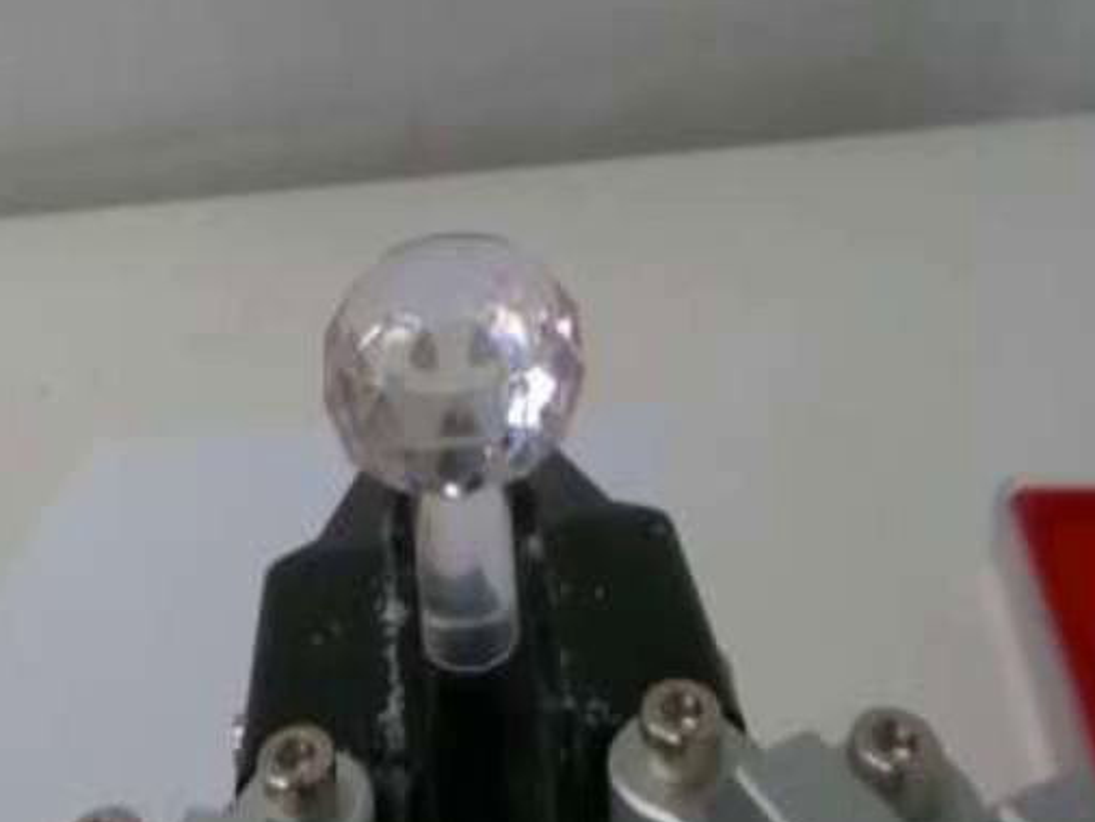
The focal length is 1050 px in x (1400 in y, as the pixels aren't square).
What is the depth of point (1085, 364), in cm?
34.0
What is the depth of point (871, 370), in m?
0.357
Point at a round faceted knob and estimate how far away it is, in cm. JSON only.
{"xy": [451, 342], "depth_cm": 10.7}
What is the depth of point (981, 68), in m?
0.472
